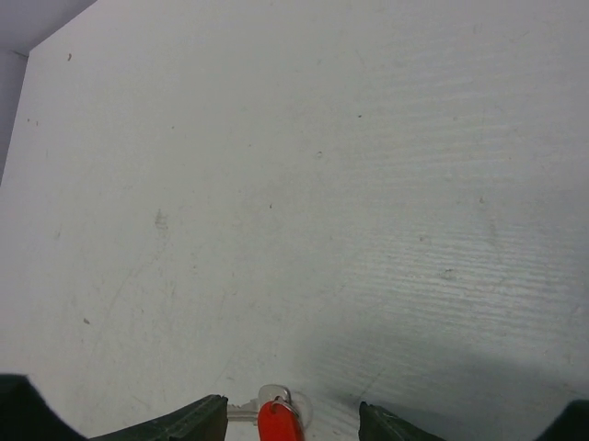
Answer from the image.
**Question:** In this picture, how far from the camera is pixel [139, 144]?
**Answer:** Roughly 286mm

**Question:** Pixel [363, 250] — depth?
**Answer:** Roughly 152mm

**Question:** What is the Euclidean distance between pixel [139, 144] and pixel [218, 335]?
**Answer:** Roughly 171mm

